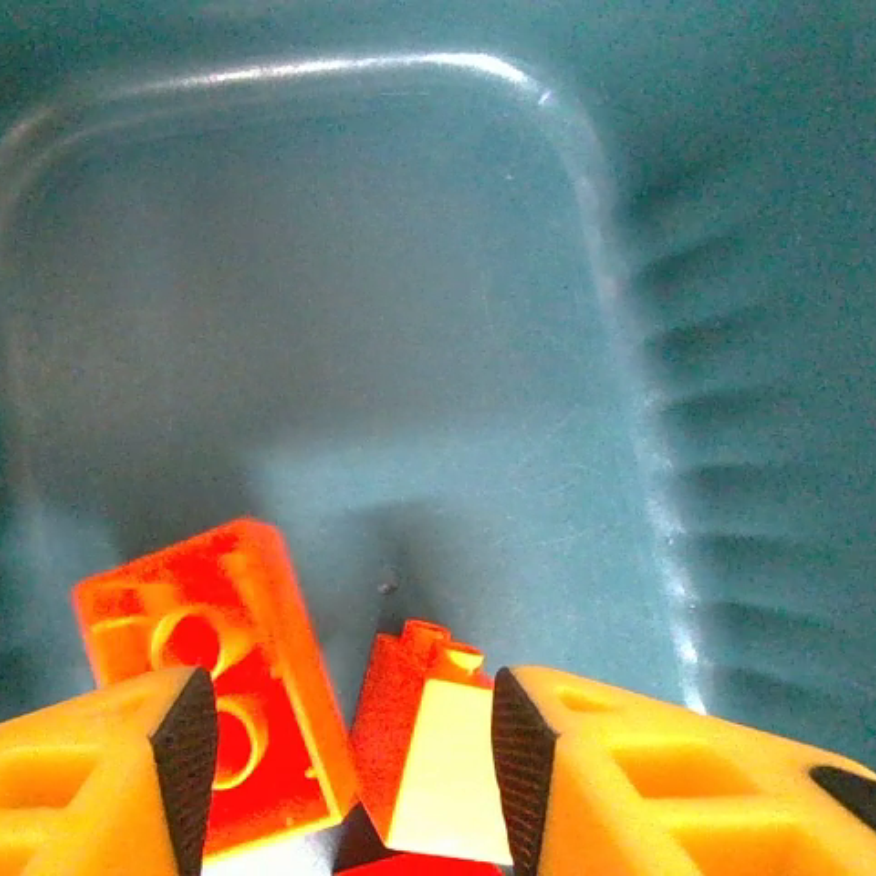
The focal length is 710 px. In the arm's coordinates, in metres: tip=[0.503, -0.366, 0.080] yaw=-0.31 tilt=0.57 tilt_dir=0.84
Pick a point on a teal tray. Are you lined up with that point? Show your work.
Teal tray: pixel (300, 274)
Going straight down, the gripper lands at: (315, 656)
Gap right in the image: about 0.002 m
Gap up in the image: about 0.071 m
Image right, in the arm's axes = (cos(yaw), sin(yaw)) = (cos(-0.31), sin(-0.31)) = (0.952, -0.305)
Image up, in the arm's axes = (-sin(yaw), cos(yaw)) = (0.305, 0.952)
Move = gap right * image right + gap up * image up = 0.002 * (0.952, -0.305) + 0.071 * (0.305, 0.952) = (0.024, 0.067) m
Goal = tip + move = (0.503, -0.366) + (0.024, 0.067) = (0.527, -0.299) m
Distance to move = sqrt(0.024^2 + 0.067^2) = 0.071 m
Lined up (within 0.02 m)? 0.071 >= 0.02, so no
